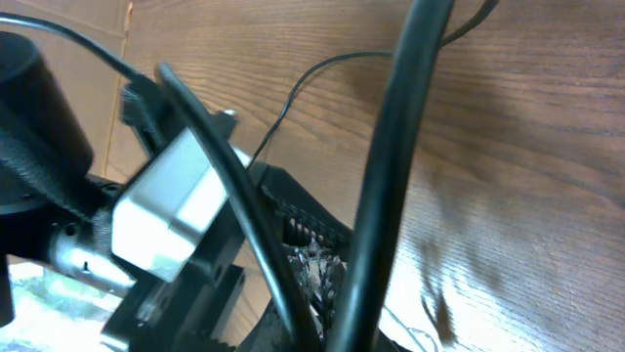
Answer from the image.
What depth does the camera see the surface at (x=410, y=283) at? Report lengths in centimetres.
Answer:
About 29.2 centimetres
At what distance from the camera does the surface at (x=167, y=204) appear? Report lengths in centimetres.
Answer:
About 10.8 centimetres
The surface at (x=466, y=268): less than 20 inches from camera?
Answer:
Yes
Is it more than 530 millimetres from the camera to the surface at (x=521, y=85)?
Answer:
No
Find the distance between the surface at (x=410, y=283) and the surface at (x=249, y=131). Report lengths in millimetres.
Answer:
About 289 millimetres
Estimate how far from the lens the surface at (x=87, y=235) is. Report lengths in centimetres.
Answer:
About 16.2 centimetres
